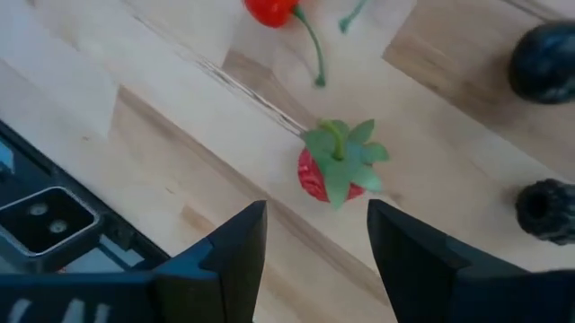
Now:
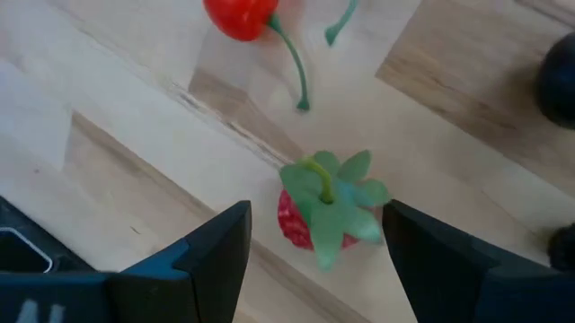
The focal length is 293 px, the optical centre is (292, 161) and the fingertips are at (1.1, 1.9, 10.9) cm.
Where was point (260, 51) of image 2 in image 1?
[283, 36]
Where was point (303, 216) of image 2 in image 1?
[318, 171]
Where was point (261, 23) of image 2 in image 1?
[288, 13]
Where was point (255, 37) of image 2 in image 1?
[282, 24]
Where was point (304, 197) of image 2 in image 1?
[319, 155]
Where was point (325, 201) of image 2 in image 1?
[337, 158]
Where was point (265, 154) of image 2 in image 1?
[285, 123]
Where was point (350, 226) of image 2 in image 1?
[356, 178]
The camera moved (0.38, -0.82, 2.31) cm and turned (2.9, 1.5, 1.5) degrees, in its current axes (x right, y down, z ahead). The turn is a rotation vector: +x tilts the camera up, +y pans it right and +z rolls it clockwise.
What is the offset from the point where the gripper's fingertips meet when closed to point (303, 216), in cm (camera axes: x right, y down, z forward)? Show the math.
Same point in image 1: (318, 171)
Lens distortion: small
With the camera's turn undone = (318, 171) rotated by (-2.9, -1.5, -1.5) degrees = (311, 185)
Disparity in y = 185 - 216 = -31 px
Pixels from centre = 185 - 161 = 24 px
Depth = (focal length · move down - pixels from centre · move ahead) / disparity = (293 · (-0.82) - 24 · 2.31) / (-31) = (-240.26 - 55.44) / (-31) = -295.7 / (-31) = 9.5 cm
Right of the camera = (x - centre x) · depth / focal length = (303 - 292) · 9.5 / 293 = 0.4 cm
Down from the camera = (y - centre y) · depth / focal length = (216 - 161) · 9.5 / 293 = 1.8 cm
From the fingertips = (right, down, depth) - fingertips = (0.4, 1.8, 9.5) - (1.1, 1.9, 10.9) = (-0.7, -0.1, -1.4) cm
Between the fingers? yes
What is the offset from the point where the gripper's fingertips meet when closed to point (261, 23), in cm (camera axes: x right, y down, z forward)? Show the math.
Same point in image 1: (288, 13)
Lens distortion: small
With the camera's turn undone = (288, 13) rotated by (-2.9, -1.5, -1.5) degrees = (277, 31)
Disparity in x = 277 - 261 = 16 px
Pixels from centre = 277 - 292 = -15 px
Depth = (focal length · move right - pixels from centre · move ahead) / disparity = (293 · 0.38 - (-15) · 2.31) / 16 = (111.34 - (-34.65)) / 16 = 145.99 / 16 = 9.1 cm
Right of the camera = (x - centre x) · depth / focal length = (261 - 292) · 9.1 / 293 = -1.0 cm
Down from the camera = (y - centre y) · depth / focal length = (23 - 161) · 9.1 / 293 = -4.3 cm
From the fingertips = (right, down, depth) - fingertips = (-1.0, -4.3, 9.1) - (1.1, 1.9, 10.9) = (-2.1, -6.2, -1.8) cm
Between the fingers? no
